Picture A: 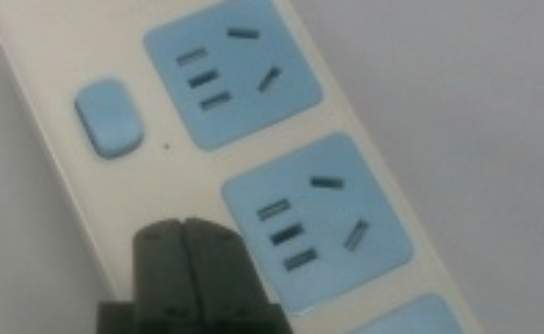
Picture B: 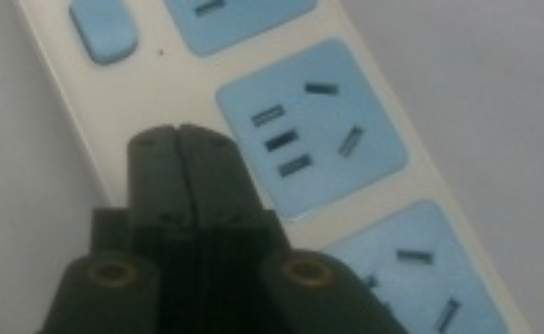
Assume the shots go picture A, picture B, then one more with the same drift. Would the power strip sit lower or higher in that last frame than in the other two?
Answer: higher
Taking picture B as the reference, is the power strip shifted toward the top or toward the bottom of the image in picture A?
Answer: toward the bottom
